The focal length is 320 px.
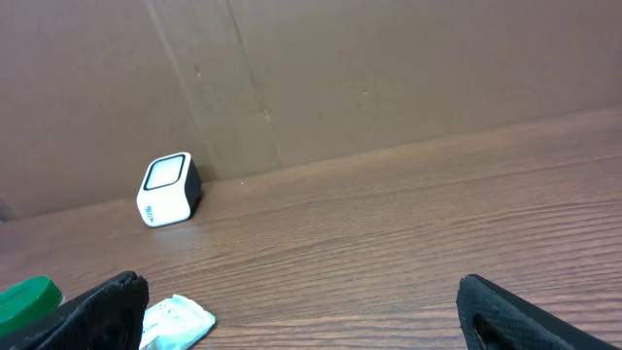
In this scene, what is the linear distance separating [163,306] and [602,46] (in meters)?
0.73

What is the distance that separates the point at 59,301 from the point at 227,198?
29.9 cm

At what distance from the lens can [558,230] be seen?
323mm

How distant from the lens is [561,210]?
34.8 cm

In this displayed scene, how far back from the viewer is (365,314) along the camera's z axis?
11.60 inches

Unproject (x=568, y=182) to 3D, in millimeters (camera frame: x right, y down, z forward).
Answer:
(322, 11, 387)

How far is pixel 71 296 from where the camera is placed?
0.45 meters

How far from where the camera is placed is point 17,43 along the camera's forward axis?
612 millimetres

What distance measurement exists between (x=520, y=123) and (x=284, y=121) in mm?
430

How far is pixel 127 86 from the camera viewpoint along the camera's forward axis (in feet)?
2.04

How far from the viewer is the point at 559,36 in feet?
1.64

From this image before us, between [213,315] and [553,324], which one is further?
[213,315]

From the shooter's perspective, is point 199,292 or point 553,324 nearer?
point 553,324

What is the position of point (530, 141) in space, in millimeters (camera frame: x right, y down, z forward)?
(352, -51, 495)

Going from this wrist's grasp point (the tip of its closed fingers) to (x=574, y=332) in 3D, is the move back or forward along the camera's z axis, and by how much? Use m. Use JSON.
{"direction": "back", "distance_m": 0.033}

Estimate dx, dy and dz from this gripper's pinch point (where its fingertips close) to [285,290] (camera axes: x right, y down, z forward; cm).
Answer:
(-2.5, 9.4, 25.4)

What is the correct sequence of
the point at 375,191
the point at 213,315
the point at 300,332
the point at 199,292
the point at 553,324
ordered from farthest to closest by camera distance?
the point at 375,191, the point at 199,292, the point at 213,315, the point at 300,332, the point at 553,324

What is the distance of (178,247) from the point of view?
486mm

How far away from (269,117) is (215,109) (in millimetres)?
110

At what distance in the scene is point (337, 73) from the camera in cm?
56.4

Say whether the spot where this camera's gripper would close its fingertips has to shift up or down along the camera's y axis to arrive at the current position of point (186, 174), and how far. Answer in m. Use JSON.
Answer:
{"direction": "up", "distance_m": 0.033}

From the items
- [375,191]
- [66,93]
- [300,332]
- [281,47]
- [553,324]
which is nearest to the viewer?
[553,324]

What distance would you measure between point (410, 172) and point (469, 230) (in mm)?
167

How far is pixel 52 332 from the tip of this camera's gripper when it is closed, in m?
0.06

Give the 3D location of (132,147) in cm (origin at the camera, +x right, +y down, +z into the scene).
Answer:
(-38.5, -5.8, 68.8)

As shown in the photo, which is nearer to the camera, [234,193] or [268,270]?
[268,270]

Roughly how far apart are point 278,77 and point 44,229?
62.6cm
